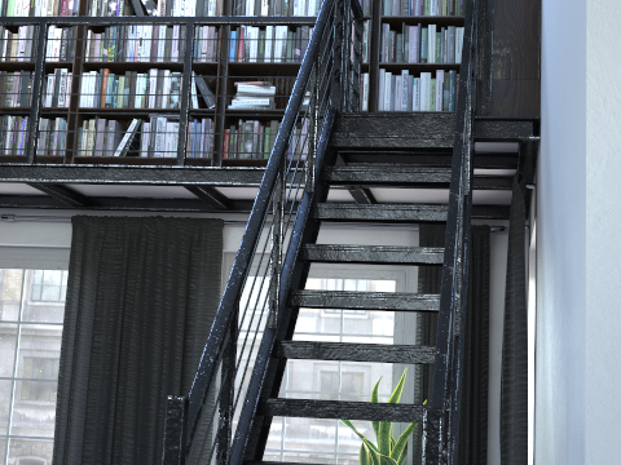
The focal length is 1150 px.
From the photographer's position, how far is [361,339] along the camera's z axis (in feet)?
22.4

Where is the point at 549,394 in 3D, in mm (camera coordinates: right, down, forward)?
(712, 483, 3435)

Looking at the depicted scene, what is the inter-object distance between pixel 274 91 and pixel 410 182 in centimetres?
247

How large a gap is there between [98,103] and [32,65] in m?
0.52

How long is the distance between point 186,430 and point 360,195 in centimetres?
368

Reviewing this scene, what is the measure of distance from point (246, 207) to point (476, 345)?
62.3 inches

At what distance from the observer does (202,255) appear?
678cm

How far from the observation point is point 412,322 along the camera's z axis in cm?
664

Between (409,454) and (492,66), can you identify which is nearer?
(492,66)

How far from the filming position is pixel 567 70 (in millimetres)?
2688

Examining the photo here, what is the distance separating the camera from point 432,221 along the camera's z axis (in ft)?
13.8

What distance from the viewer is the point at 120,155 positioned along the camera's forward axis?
6838mm

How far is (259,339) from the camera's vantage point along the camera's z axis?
6917mm

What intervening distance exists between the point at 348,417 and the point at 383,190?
10.2 feet

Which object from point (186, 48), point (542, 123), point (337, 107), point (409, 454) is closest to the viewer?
point (542, 123)

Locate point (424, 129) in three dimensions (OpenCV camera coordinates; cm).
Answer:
(47, -42, 464)

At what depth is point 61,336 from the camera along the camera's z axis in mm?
7120

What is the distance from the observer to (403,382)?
246 inches

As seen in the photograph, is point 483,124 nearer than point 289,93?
Yes

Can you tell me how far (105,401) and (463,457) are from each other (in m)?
2.10

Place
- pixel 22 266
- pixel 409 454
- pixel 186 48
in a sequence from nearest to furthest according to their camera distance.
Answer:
pixel 186 48
pixel 409 454
pixel 22 266

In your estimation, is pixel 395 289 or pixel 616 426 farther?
pixel 395 289

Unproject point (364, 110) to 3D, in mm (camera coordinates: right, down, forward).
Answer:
(310, -705, 6572)
